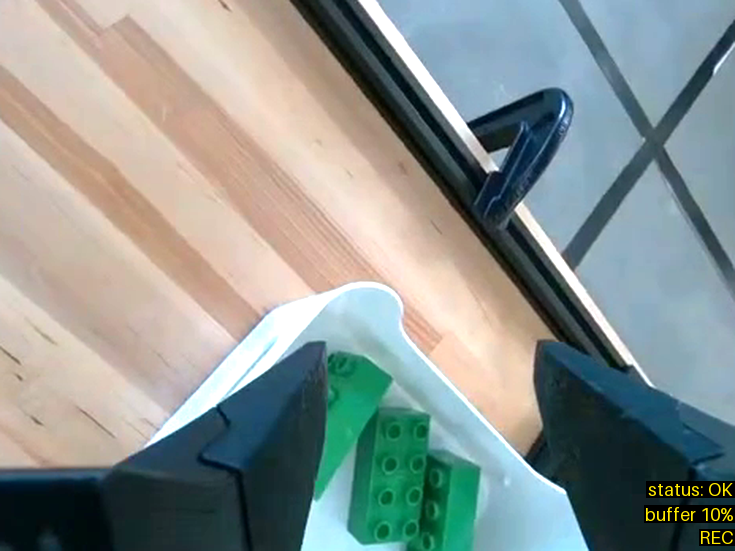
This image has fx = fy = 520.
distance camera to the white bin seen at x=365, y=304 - 20.6cm
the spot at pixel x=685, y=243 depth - 184.3cm
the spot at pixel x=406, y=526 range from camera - 25.6cm
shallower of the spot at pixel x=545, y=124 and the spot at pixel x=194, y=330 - the spot at pixel x=194, y=330
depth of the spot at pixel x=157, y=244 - 24.1cm
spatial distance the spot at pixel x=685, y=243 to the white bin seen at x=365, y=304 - 202.0cm
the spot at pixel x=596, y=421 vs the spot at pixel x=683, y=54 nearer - the spot at pixel x=596, y=421
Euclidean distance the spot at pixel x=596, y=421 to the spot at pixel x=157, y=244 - 21.3cm
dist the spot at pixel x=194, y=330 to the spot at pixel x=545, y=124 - 22.1cm
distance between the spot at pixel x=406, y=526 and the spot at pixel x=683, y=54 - 223.5cm
